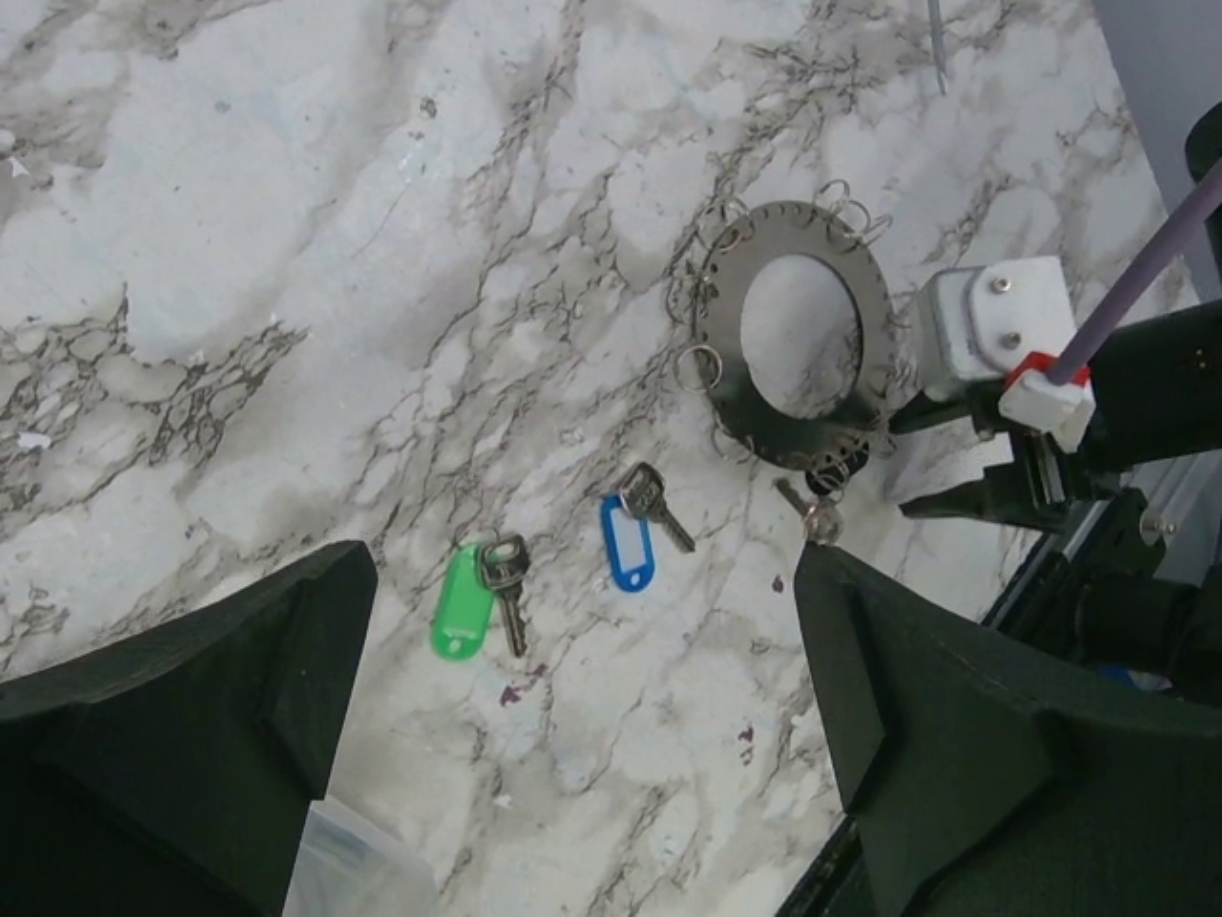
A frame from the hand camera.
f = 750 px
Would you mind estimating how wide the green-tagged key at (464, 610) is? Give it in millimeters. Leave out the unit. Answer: 22
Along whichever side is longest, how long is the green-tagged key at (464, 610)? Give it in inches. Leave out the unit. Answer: 1.8
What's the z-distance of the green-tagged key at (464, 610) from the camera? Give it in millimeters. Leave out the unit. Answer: 309
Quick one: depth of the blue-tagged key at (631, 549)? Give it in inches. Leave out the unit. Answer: 13.7
